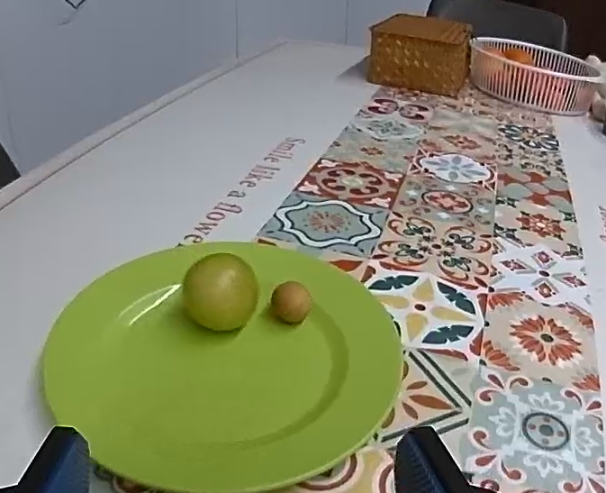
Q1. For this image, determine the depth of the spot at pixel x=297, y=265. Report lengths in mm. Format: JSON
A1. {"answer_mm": 407}

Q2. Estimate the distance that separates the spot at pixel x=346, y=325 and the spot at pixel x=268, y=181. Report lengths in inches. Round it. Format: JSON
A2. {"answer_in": 10}

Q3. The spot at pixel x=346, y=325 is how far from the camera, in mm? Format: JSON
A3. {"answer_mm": 359}

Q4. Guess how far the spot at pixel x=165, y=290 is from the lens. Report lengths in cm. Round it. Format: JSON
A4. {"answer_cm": 39}

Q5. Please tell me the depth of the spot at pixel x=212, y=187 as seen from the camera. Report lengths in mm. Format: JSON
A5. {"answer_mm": 553}

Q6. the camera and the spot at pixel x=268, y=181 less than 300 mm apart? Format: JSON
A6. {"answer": false}

